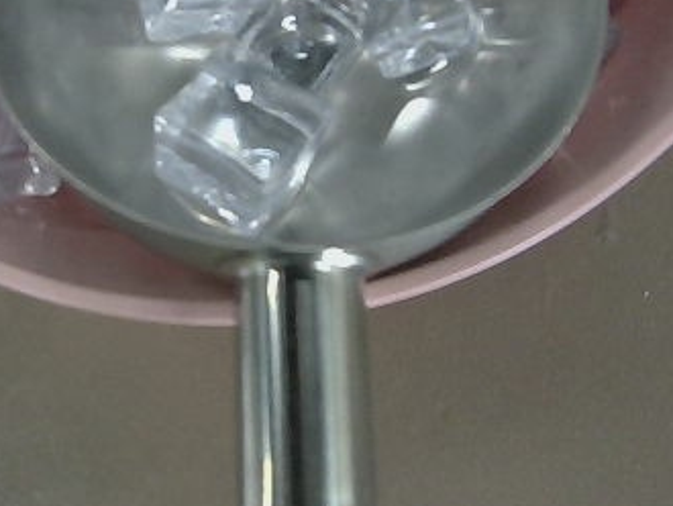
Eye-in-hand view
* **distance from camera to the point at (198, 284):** 6 in
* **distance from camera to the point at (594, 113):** 6 in
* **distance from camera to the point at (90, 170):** 5 in
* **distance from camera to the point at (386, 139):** 5 in
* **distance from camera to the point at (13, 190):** 7 in
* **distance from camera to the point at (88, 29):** 5 in
